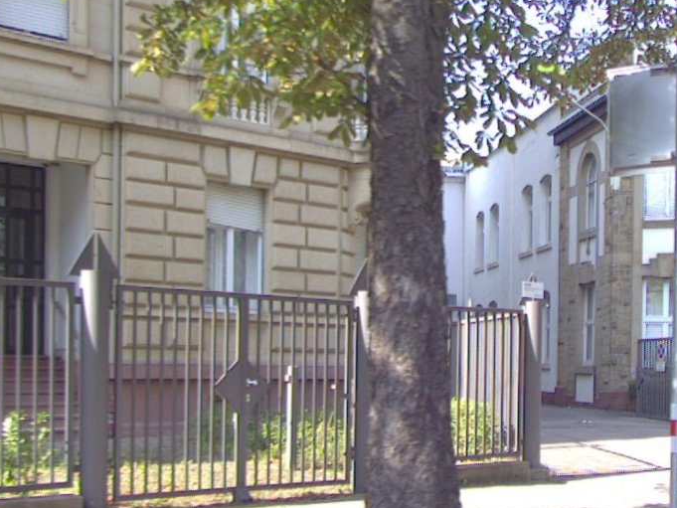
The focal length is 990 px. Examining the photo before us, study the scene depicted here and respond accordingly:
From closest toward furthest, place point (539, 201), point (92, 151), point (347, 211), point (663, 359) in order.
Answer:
point (92, 151) < point (347, 211) < point (663, 359) < point (539, 201)

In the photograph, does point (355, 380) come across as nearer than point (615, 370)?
Yes

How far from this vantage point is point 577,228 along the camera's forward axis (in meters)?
28.2

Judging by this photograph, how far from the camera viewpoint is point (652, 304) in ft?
83.6

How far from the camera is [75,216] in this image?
622 inches

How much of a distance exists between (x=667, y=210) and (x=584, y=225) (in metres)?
3.33

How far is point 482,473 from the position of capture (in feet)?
36.1

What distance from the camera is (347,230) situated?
1765cm

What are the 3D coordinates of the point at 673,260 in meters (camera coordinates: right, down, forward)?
(8.49, 0.15, 24.59)

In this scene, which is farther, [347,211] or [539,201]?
[539,201]

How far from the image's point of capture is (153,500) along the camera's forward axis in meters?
9.00

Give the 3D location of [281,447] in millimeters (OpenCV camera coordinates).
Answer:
(-556, 1847, 9681)

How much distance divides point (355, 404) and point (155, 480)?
24.9 feet

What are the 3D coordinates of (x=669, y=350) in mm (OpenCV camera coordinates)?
(7289, 2028, 21193)

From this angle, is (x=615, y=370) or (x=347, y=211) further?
(x=615, y=370)

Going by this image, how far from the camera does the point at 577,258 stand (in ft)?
92.4

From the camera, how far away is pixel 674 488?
1084 cm

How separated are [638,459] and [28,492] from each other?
8.49 metres

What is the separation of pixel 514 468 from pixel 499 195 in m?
25.8

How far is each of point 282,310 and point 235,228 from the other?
7.31m

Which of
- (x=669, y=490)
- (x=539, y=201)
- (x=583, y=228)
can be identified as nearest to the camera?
(x=669, y=490)

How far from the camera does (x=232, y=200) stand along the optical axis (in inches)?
645

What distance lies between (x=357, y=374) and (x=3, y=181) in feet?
21.5
